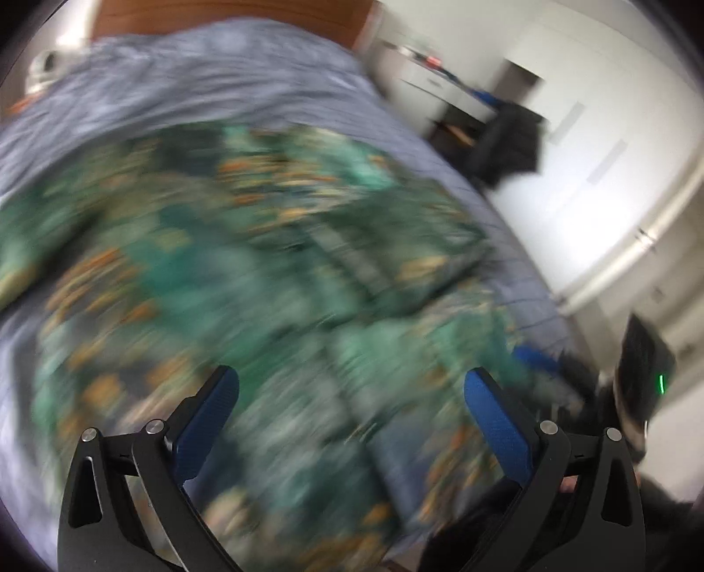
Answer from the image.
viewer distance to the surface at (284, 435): 17.3 centimetres
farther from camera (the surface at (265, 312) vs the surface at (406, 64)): The surface at (406, 64)
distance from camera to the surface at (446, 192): 41.9 centimetres
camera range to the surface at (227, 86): 55.0 centimetres
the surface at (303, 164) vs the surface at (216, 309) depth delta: 16.8 centimetres
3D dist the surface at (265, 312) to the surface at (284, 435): 10.0 centimetres
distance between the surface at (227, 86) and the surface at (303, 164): 51.3 centimetres
